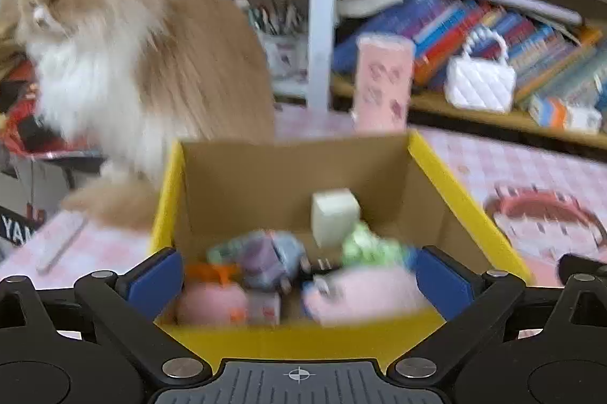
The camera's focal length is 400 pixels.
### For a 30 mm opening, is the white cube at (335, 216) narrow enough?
No

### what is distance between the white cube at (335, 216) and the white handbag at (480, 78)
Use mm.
424 mm

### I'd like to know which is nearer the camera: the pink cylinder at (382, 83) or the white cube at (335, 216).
The white cube

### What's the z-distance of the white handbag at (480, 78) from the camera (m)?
0.638 m

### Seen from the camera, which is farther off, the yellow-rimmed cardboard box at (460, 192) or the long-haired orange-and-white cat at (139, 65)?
The long-haired orange-and-white cat

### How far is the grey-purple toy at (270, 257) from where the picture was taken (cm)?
33.3 cm

